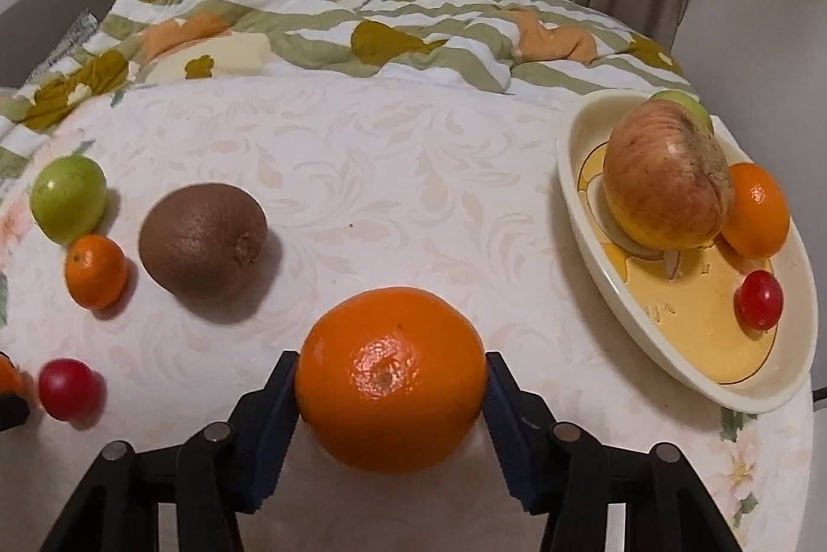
<question>Would panning the wrist camera slightly left bring the green fruit at (680, 96) nearer the image centre?
Options: no | yes</question>
<answer>no</answer>
<question>If you nudge a selection box from the green fruit at (680, 96) to the larger orange at (393, 371) on this image using arrow keys, do you press right or left?
Options: right | left</question>
<answer>left</answer>
<question>In 'the green fruit at (680, 96) is ___ the camera than the larger orange at (393, 371)', which phrase, farther from or closer to, would make the sentence right?
Options: farther from | closer to</question>
<answer>farther from</answer>
